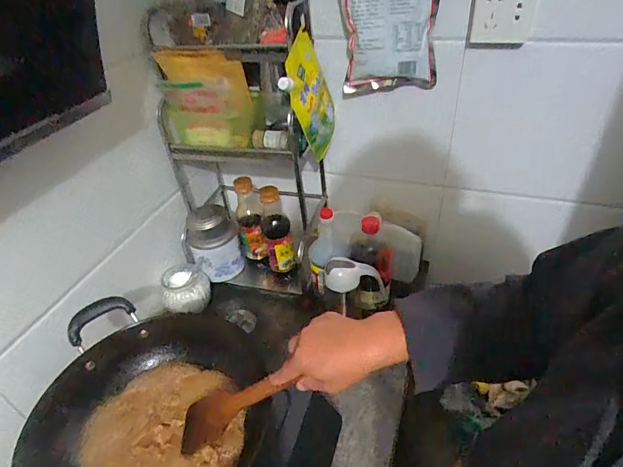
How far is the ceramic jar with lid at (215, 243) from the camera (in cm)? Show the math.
Endpoints: (200, 206), (231, 279)
True span: about 18.8 cm
Span in pixels = sqrt((231 - 200)^2 + (279 - 206)^2) = 79 px
Focal length: about 410 px
Depth = focal length * true span / span in pixels = 410 * 18.8 / 79 = 97.6 cm
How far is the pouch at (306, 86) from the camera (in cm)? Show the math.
Endpoints: (300, 27), (320, 161)
True span: about 26.0 cm
Span in pixels = sqrt((320 - 300)^2 + (161 - 27)^2) = 135 px
Depth = focal length * true span / span in pixels = 410 * 26.0 / 135 = 79.0 cm
